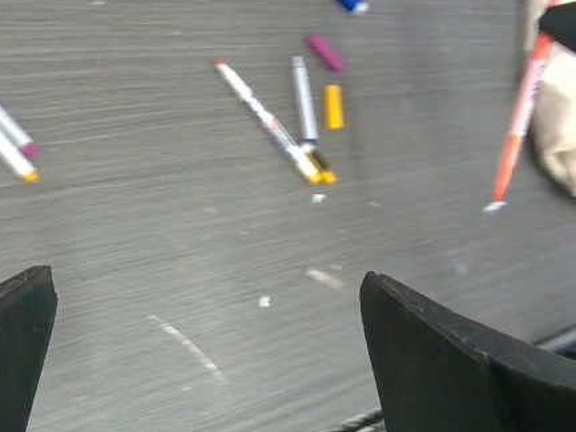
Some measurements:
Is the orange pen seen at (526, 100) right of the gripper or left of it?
Right
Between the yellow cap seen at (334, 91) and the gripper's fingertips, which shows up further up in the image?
The yellow cap seen at (334, 91)
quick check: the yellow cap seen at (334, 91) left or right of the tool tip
Right
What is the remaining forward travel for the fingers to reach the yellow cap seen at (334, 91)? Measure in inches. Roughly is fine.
Around 12 inches
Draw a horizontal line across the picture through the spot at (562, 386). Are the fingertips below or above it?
Above
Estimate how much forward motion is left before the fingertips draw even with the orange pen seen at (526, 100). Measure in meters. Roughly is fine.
Around 0.20 meters
